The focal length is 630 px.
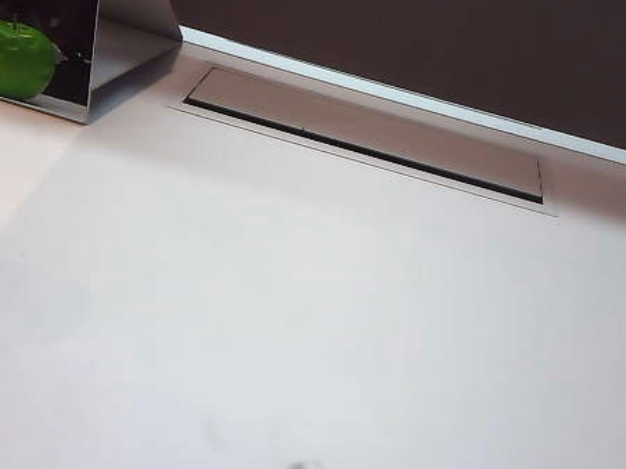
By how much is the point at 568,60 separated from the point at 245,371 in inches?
19.36

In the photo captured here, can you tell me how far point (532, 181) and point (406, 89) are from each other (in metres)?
0.180

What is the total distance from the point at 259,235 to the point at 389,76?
313mm

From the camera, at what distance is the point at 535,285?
515 mm

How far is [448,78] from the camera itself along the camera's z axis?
70.3 centimetres

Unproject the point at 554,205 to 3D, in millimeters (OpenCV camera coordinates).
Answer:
(242, -29, 621)

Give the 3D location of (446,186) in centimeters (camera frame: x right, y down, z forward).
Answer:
(13.1, -4.8, 61.2)

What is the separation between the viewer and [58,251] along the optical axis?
1.460ft

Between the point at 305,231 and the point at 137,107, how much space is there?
0.224 metres

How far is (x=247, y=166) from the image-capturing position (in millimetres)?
571

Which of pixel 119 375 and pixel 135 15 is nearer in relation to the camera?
pixel 119 375

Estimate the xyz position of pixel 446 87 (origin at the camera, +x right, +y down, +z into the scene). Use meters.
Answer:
(0.151, -0.166, 0.711)

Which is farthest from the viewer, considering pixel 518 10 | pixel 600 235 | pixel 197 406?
pixel 518 10

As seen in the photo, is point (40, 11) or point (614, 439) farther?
point (40, 11)

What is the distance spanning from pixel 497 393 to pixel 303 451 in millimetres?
144

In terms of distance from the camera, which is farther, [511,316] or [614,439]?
[511,316]

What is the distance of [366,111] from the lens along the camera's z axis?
701 mm

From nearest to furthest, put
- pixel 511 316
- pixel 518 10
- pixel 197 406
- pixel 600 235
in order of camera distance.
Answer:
pixel 197 406
pixel 511 316
pixel 600 235
pixel 518 10

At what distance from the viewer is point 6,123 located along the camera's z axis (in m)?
0.550

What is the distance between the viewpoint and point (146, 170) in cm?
53.7

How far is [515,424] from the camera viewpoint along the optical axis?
399 mm

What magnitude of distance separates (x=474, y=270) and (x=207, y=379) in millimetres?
245

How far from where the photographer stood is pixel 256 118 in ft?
2.108
